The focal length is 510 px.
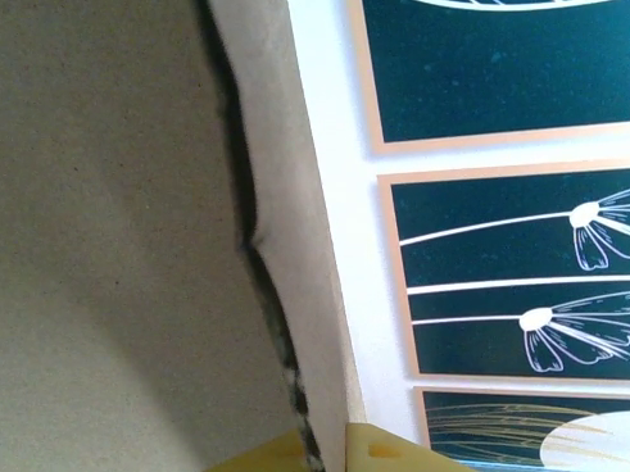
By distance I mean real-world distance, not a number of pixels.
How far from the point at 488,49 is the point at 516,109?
0.05 m

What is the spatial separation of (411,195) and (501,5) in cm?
17.0

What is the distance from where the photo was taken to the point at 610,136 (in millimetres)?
389

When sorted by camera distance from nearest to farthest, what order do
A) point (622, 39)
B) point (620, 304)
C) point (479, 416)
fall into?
point (622, 39)
point (620, 304)
point (479, 416)

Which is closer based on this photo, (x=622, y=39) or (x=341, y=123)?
(x=622, y=39)

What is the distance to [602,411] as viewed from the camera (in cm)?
63.2

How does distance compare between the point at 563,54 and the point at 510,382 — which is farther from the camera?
the point at 510,382

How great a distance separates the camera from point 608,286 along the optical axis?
49.0cm

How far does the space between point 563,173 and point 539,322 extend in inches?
7.76

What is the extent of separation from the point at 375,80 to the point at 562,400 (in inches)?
19.36

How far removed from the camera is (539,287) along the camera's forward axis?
20.06 inches

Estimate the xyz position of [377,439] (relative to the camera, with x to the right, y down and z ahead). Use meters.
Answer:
(0.010, 0.034, 0.082)

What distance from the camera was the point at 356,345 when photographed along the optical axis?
627 millimetres

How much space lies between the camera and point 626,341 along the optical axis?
21.17 inches

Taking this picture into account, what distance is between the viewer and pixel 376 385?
68.6 cm

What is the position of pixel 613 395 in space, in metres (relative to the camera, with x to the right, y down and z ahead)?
(0.371, 0.198, 0.607)

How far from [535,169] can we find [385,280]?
7.53 inches

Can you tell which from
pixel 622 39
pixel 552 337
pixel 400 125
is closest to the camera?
pixel 622 39

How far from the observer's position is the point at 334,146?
441mm

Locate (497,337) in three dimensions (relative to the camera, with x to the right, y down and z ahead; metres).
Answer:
(0.210, 0.118, 0.574)

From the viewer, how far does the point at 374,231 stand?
498mm

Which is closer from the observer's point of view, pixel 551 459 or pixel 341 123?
pixel 341 123

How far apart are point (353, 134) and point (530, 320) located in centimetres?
29.2
